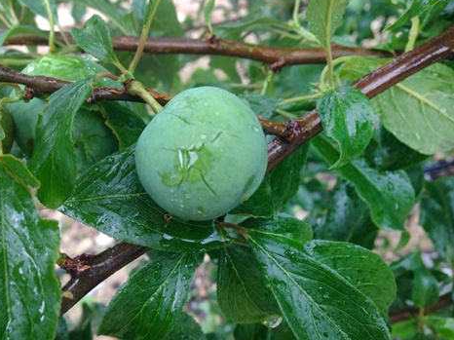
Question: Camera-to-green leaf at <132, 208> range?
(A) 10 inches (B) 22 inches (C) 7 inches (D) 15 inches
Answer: A

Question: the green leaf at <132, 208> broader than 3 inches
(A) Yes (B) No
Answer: B

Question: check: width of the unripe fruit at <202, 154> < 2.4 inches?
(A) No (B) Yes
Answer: B

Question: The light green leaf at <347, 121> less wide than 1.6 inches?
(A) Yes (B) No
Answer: A

